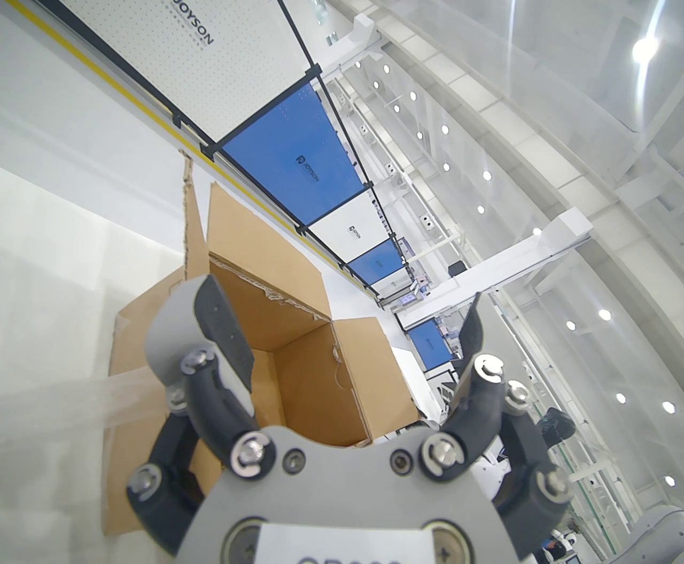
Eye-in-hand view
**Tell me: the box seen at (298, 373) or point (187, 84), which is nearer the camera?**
the box seen at (298, 373)

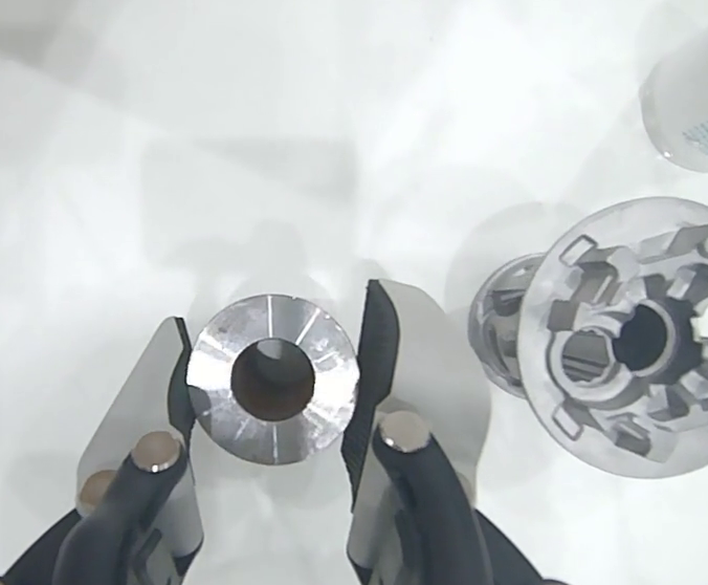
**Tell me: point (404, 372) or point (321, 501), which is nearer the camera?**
point (404, 372)

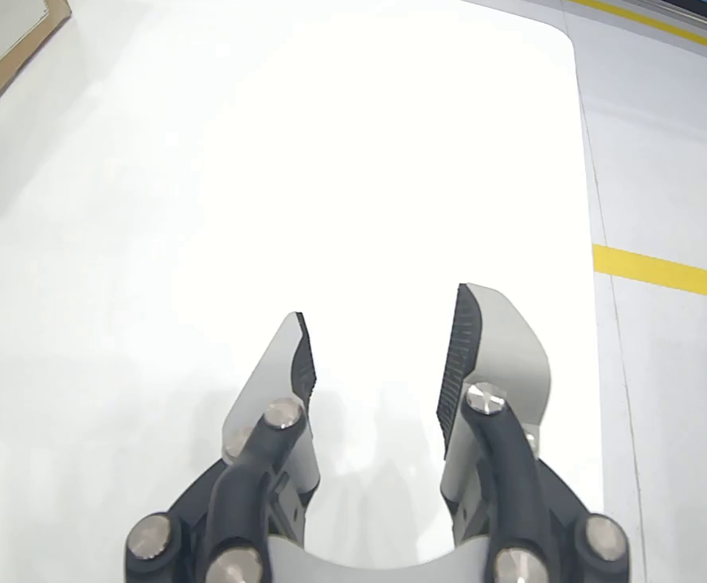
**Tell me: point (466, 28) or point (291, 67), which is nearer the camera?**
point (291, 67)

